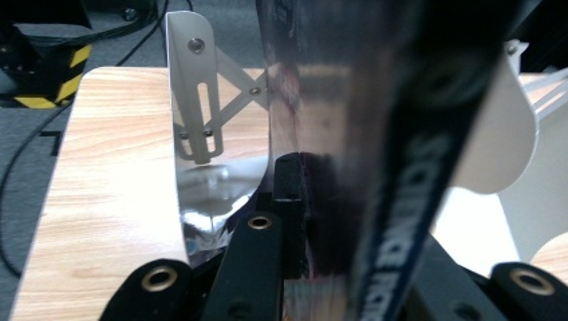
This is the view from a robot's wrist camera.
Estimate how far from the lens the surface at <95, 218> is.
26.0 centimeters
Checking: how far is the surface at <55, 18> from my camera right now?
95.0 centimeters
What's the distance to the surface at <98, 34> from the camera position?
118.4 centimeters
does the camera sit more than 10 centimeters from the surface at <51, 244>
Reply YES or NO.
YES
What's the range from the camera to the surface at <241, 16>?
138.0 centimeters
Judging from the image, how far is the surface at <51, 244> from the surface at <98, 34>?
124.4 centimeters
